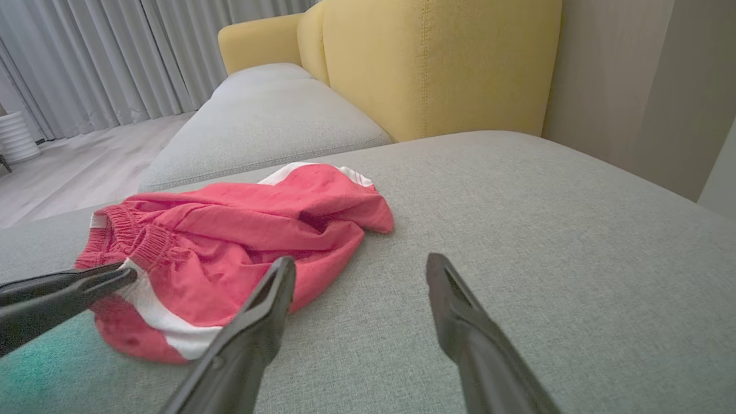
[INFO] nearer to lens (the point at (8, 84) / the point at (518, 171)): point at (518, 171)
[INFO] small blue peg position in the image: not visible
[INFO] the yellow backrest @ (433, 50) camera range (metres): 0.62
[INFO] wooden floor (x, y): (67, 175)
